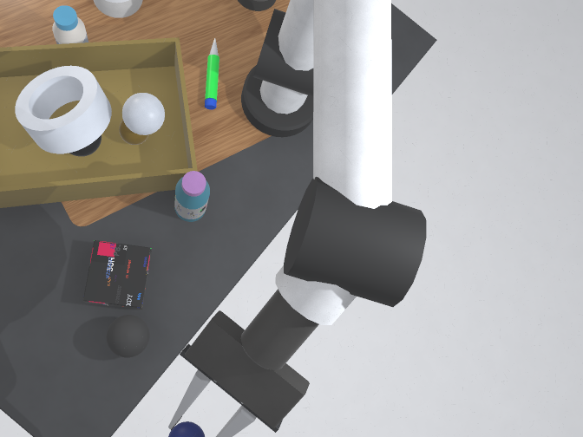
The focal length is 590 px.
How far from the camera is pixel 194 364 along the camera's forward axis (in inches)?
23.13

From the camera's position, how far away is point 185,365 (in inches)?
61.62

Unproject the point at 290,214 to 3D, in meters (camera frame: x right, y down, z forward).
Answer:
(-0.002, -0.006, 0.882)

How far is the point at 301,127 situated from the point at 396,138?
40.22 inches

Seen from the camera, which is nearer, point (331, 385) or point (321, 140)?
point (321, 140)

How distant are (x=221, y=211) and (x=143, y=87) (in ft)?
0.727

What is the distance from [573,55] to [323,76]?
1.858 metres

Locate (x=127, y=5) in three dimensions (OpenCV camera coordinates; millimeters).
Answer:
(-246, -318, 877)

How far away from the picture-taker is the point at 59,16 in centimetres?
77.0

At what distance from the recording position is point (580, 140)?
1.985 metres

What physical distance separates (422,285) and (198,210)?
110.8cm

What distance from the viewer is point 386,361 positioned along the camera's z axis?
1.678 m

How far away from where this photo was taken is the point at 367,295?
510 mm

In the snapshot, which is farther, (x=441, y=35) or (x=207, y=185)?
(x=441, y=35)

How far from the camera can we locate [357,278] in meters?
0.493

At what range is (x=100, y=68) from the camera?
33.97 inches

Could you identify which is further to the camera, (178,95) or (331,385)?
(331,385)
